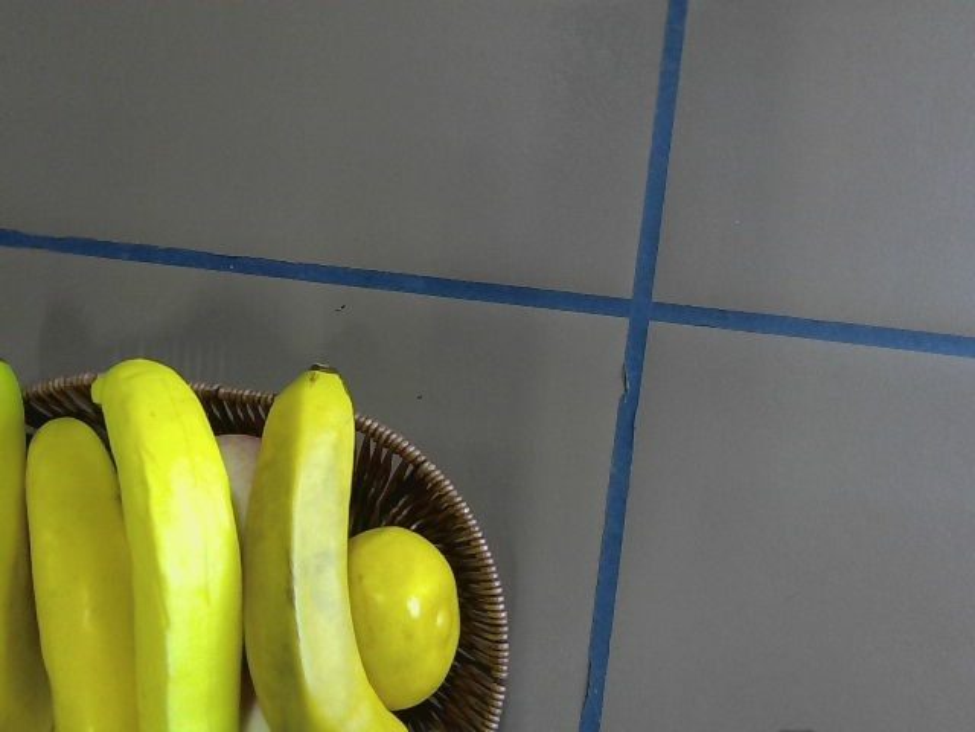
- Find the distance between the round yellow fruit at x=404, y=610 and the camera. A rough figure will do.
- 29 cm
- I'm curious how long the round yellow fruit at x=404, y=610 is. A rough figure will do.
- 8 cm
